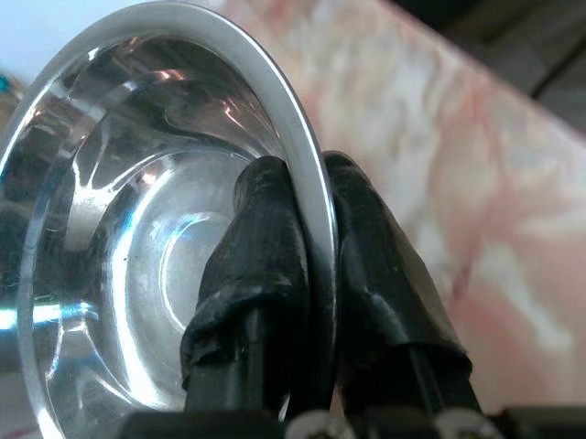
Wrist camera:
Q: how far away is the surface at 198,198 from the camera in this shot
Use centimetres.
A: Depth: 13.7 centimetres.
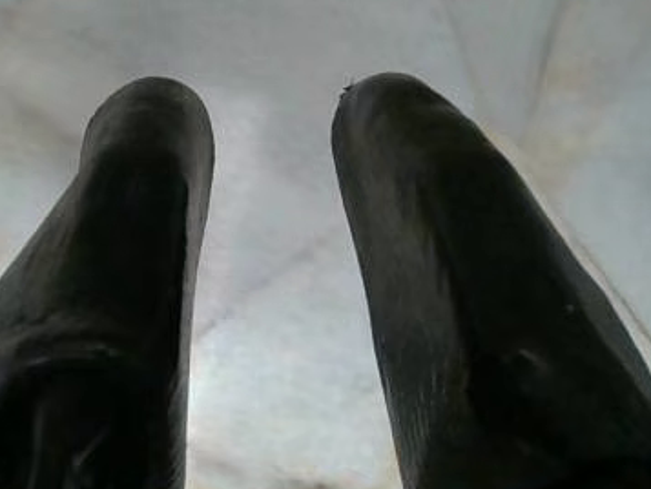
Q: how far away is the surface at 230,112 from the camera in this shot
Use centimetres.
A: Depth: 63.1 centimetres.
